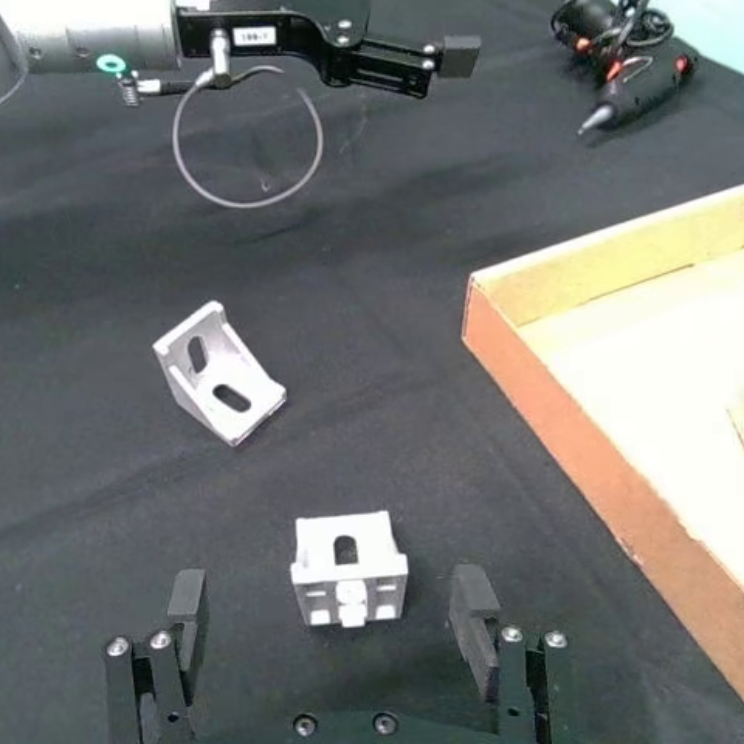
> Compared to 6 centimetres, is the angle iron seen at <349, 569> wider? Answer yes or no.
No.
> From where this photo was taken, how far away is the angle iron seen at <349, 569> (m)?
About 0.183 metres from the camera.
